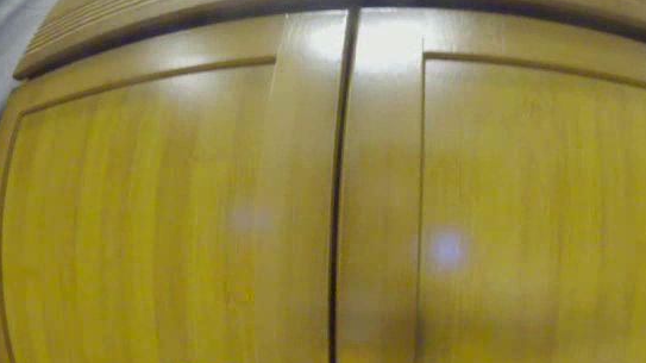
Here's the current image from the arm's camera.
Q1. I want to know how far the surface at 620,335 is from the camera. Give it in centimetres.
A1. The depth is 11.7 centimetres.

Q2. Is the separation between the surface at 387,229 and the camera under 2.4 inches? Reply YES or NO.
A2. NO

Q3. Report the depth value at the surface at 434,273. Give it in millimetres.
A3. It's roughly 141 millimetres from the lens.

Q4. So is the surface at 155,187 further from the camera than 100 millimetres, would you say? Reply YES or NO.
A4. YES

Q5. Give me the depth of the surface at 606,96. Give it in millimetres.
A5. That's 142 millimetres.

